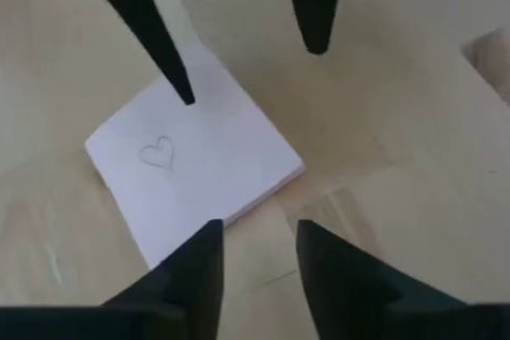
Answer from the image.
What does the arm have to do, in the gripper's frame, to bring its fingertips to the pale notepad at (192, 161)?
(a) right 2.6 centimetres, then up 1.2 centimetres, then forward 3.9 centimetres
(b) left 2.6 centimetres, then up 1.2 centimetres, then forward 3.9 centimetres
b
